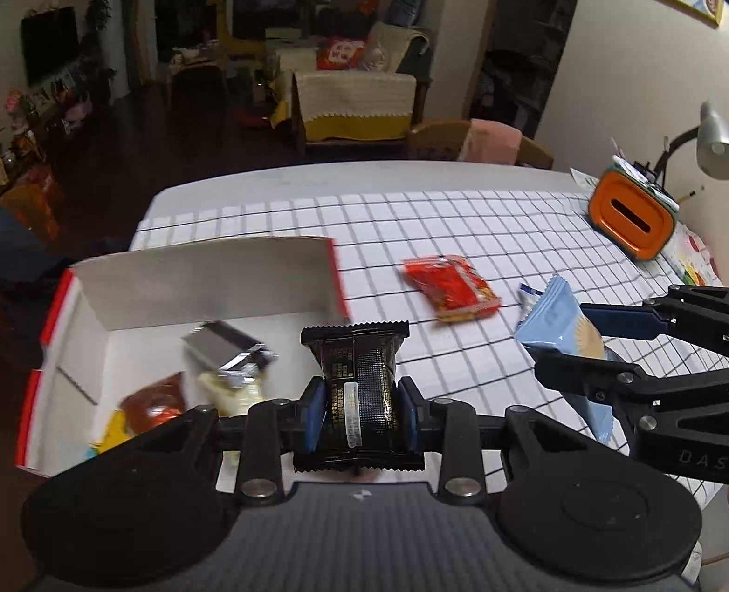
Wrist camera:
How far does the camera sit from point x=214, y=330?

Approximately 32.4 centimeters

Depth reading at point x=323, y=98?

Approximately 171.3 centimeters

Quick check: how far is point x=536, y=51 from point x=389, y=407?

Approximately 375.3 centimeters

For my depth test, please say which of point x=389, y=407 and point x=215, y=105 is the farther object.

Point x=215, y=105

